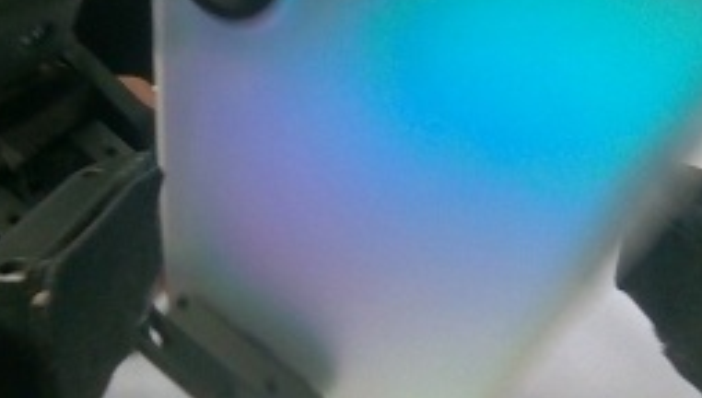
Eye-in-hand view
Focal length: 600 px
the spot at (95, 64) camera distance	16.7 cm
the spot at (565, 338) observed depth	27.0 cm
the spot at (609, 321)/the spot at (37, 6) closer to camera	the spot at (37, 6)
